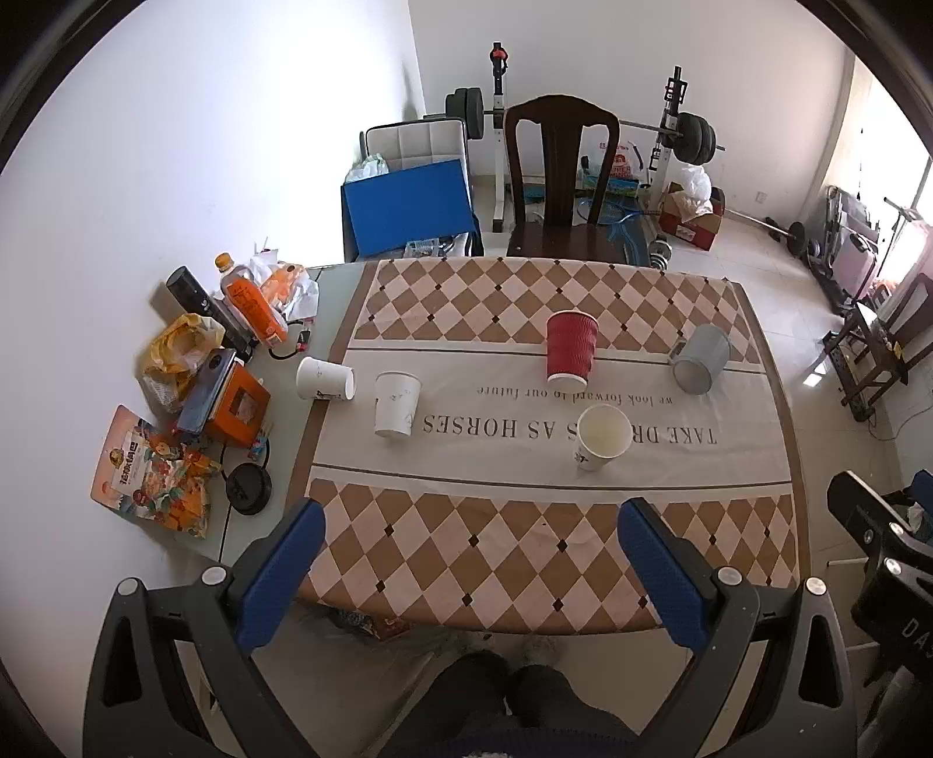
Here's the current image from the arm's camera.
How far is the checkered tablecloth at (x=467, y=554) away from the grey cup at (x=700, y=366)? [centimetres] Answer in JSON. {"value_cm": 45.4}
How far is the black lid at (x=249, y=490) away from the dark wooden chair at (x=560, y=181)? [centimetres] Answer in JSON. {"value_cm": 136.0}
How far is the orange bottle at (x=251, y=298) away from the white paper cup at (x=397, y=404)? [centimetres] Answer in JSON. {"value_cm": 35.2}
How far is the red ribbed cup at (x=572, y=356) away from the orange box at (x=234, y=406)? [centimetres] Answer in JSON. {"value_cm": 55.2}
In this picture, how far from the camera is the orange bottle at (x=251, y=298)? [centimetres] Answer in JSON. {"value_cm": 55.1}
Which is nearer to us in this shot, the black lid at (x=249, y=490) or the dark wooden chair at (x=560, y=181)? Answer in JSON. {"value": "black lid"}
